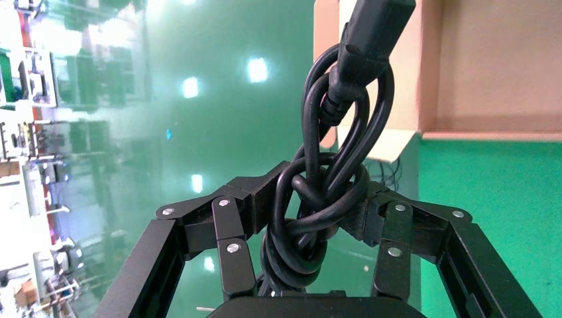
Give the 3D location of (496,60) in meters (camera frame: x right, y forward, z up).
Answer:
(0.263, 0.350, 0.125)

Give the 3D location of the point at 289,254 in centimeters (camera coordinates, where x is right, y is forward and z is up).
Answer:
(0.4, 13.6, -4.3)

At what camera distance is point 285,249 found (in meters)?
0.136

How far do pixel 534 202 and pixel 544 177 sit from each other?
1.25 inches

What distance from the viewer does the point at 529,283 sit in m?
0.361

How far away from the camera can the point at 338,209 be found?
0.127m

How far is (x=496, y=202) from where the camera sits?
14.68 inches

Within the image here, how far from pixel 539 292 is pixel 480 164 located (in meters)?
0.171

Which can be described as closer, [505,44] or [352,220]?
[352,220]

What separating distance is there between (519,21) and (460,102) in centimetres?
10.4

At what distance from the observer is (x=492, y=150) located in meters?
0.367

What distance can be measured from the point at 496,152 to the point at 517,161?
0.024m

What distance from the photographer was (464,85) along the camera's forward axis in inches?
14.75

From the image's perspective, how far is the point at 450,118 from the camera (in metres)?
0.388

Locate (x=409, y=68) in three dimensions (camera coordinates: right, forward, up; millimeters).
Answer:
(159, 357, 117)

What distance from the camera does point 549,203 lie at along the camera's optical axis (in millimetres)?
339

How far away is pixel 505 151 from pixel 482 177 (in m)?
0.043

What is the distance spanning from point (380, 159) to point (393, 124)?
52 millimetres

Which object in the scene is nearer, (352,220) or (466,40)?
(352,220)

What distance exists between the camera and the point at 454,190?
1.320ft

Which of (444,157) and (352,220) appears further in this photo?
(444,157)
